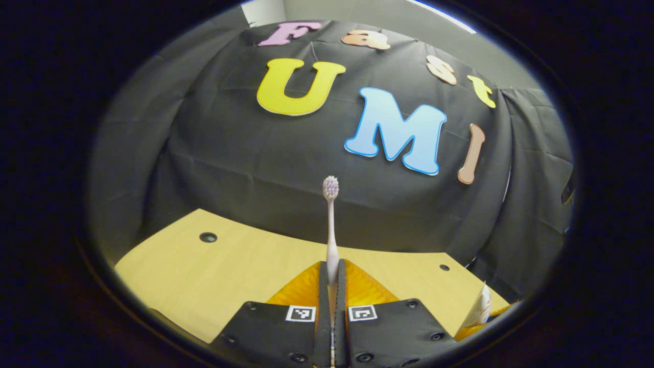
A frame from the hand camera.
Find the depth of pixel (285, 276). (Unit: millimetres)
It's about 339 mm away.
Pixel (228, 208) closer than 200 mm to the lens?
no
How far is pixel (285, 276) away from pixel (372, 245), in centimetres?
That's roughly 38.0 cm.
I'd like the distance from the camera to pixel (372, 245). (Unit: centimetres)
I'd say 59.4 cm.
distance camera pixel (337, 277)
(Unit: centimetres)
It's roughly 11.0 cm from the lens.
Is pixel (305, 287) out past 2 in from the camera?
yes
